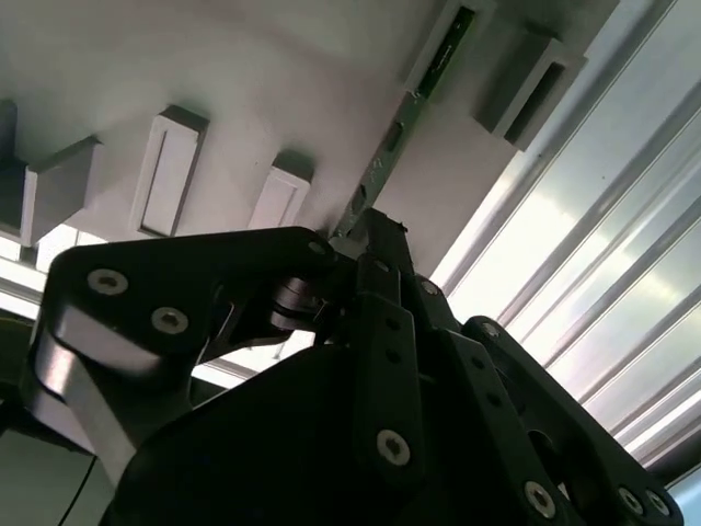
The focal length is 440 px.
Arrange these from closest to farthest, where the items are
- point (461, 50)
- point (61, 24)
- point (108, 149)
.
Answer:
point (461, 50) → point (61, 24) → point (108, 149)

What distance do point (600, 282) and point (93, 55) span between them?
251 mm

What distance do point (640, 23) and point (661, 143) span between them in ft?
0.169

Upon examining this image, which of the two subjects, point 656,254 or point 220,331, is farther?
point 656,254

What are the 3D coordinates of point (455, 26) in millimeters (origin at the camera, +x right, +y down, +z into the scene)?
(34, -75, 139)

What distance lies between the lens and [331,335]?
4.27 inches

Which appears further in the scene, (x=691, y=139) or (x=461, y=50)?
(x=691, y=139)

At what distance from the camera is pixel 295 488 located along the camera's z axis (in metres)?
0.060

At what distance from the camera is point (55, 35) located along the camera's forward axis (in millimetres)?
161

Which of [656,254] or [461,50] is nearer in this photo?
[461,50]

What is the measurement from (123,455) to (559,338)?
0.235 meters

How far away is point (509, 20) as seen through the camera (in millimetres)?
156

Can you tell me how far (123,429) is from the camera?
64mm

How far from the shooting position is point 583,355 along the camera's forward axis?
0.247 meters

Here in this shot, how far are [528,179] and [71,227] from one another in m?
0.218

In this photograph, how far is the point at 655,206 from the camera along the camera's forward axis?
20.0 cm

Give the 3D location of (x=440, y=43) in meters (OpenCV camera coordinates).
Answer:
(0.030, -0.070, 0.140)

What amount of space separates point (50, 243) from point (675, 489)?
388 mm

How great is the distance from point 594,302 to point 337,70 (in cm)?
17.7

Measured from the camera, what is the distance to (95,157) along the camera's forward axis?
18.4 centimetres

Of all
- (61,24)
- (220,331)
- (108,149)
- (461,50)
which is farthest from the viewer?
(108,149)

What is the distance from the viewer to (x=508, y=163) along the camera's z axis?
0.191 metres

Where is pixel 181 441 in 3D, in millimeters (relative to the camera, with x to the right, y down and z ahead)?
(-23, 25, 60)
